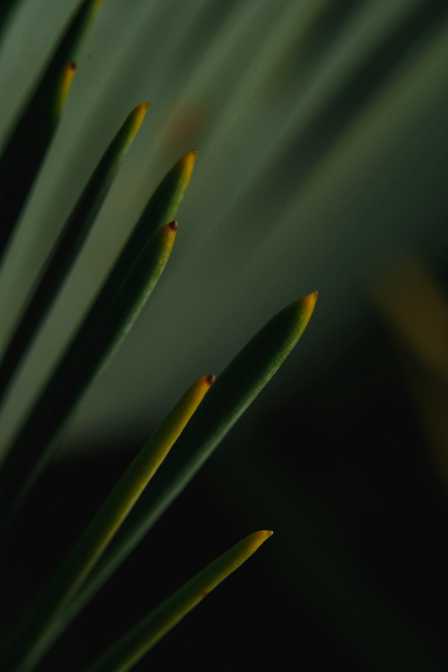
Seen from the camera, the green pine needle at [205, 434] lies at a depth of 3 cm.
